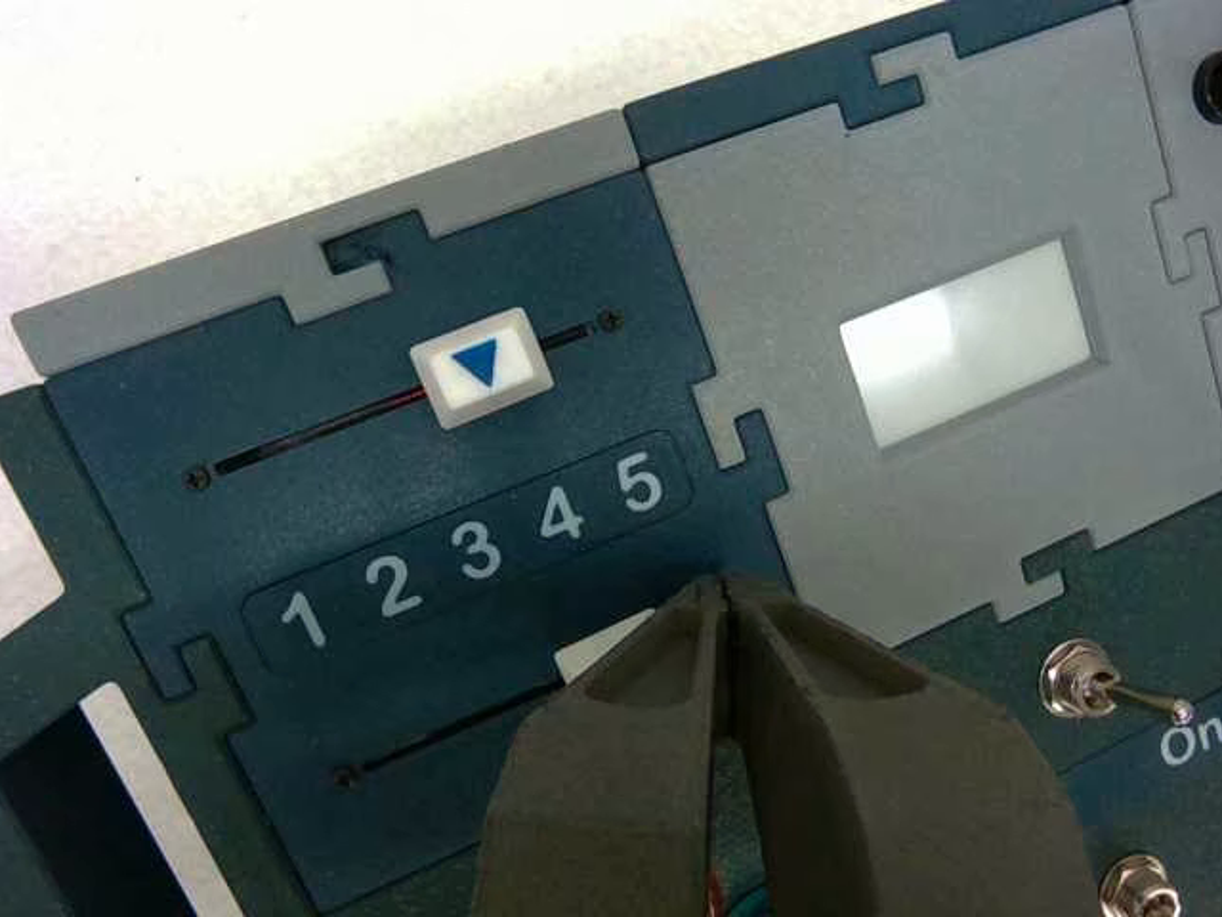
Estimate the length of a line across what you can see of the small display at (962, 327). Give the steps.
Actual span ≈ 2.5 cm
Opposite edges: (945, 283), (993, 404)
Span in the image = √((993 − 945)² + (404 − 283)²) = 130 px
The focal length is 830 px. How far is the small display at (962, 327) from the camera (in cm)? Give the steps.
Distance from the camera = focal length × actual span ÷ span in the image = 830 × 2.5 ÷ 130 = 16.0 cm
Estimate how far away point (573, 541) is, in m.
0.144
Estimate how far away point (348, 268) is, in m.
0.131
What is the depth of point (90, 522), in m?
0.127
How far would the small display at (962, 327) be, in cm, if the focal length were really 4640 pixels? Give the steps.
Distance from the camera = focal length × actual span ÷ span in the image = 4640 × 2.5 ÷ 130 = 89.2 cm
